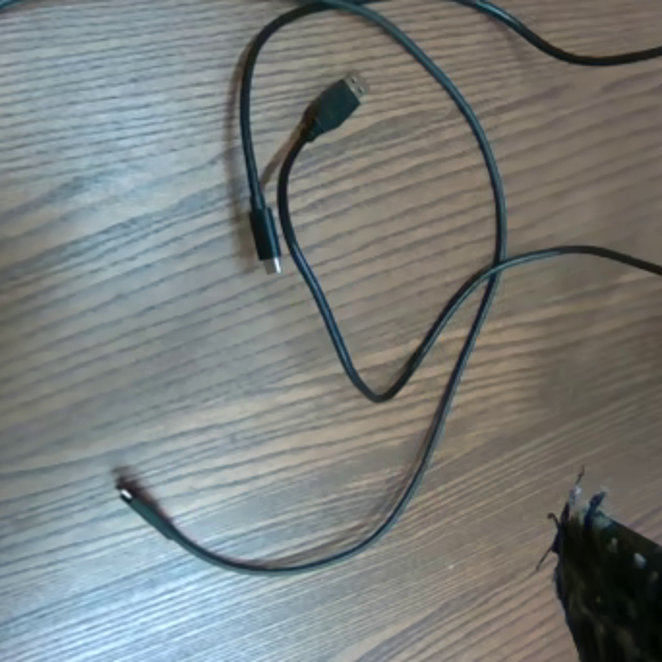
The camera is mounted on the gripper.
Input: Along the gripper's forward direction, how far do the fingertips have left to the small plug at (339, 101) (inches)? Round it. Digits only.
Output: 10
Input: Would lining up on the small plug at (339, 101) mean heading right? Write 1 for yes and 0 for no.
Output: 1
